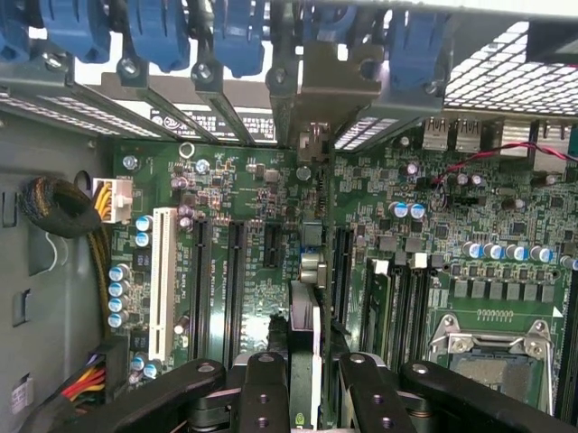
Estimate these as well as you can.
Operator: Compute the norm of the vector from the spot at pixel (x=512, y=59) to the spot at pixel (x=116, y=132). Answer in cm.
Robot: 17.1
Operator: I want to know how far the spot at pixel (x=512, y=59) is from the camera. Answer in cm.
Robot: 10.9
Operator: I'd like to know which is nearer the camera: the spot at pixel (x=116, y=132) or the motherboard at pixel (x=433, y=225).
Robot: spot at pixel (x=116, y=132)
